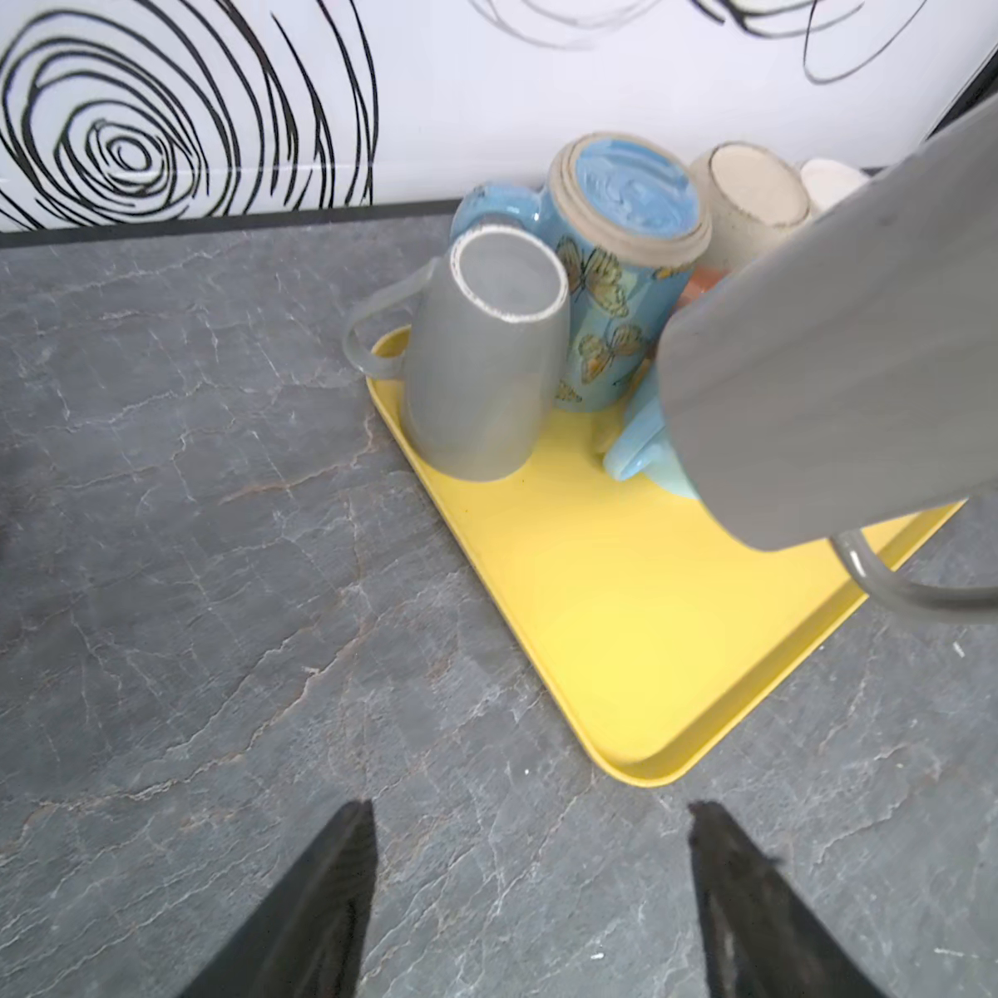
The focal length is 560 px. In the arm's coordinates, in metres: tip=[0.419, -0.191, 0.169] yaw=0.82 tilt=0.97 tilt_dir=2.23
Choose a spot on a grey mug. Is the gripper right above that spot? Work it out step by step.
Grey mug: at (481, 362)
Spot straight below the gripper: (436, 827)
Offset right in the picture ~ -0.001 m
Offset up in the picture ~ 0.165 m
Picture right, in the arm's axes = (cos(yaw), sin(yaw)) = (cos(0.82), sin(0.82)) = (0.682, 0.731)
Picture up, in the arm's axes = (-sin(yaw), cos(yaw)) = (-0.731, 0.682)
Move = offset right * picture right + offset up * picture up = -0.001 * (0.682, 0.731) + 0.165 * (-0.731, 0.682) = (-0.121, 0.112) m
Target = tip + move = (0.419, -0.191) + (-0.121, 0.112) = (0.298, -0.079) m
Length of the move = sqrt((-0.121)**2 + 0.112**2) = 0.165 m
Lined up (within 0.02 m)? 0.165 >= 0.02, so no
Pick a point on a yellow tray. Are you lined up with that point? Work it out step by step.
Yellow tray: at (664, 621)
Spot straight below the gripper: (436, 827)
Offset right in the picture ~ 0.114 m
Offset up in the picture ~ 0.090 m
Picture right, in the arm's axes = (cos(yaw), sin(yaw)) = (cos(0.82), sin(0.82)) = (0.682, 0.731)
Picture up, in the arm's axes = (-sin(yaw), cos(yaw)) = (-0.731, 0.682)
Move = offset right * picture right + offset up * picture up = 0.114 * (0.682, 0.731) + 0.090 * (-0.731, 0.682) = (0.012, 0.145) m
Target = tip + move = (0.419, -0.191) + (0.012, 0.145) = (0.431, -0.046) m
Length of the move = sqrt(0.012**2 + 0.145**2) = 0.145 m
Lined up (within 0.02 m)? 0.145 >= 0.02, so no
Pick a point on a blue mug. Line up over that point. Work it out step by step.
Blue mug: at (619, 216)
Spot straight below the gripper: (436, 827)
Offset right in the picture ~ 0.055 m
Offset up in the picture ~ 0.229 m
Picture right, in the arm's axes = (cos(yaw), sin(yaw)) = (cos(0.82), sin(0.82)) = (0.682, 0.731)
Picture up, in the arm's axes = (-sin(yaw), cos(yaw)) = (-0.731, 0.682)
Move = offset right * picture right + offset up * picture up = 0.055 * (0.682, 0.731) + 0.229 * (-0.731, 0.682) = (-0.130, 0.196) m
Target = tip + move = (0.419, -0.191) + (-0.130, 0.196) = (0.289, 0.005) m
Length of the move = sqrt((-0.130)**2 + 0.196**2) = 0.235 m
Already lined up (within 0.02 m)? 0.235 >= 0.02, so no
